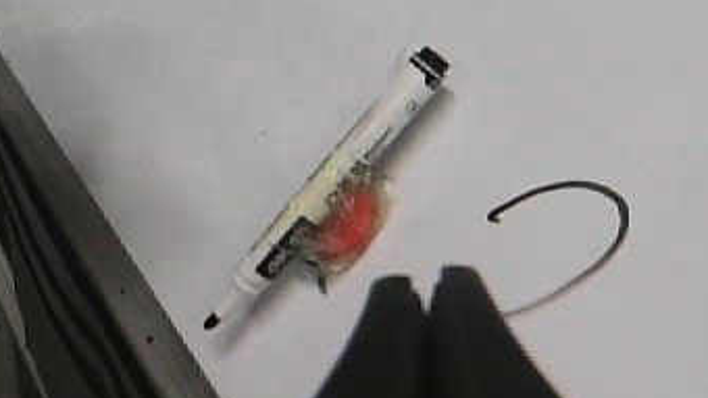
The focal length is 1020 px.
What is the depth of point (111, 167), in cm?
49.0
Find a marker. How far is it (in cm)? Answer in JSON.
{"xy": [417, 78], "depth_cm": 37.6}
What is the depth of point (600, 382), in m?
0.310
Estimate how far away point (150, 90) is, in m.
0.502
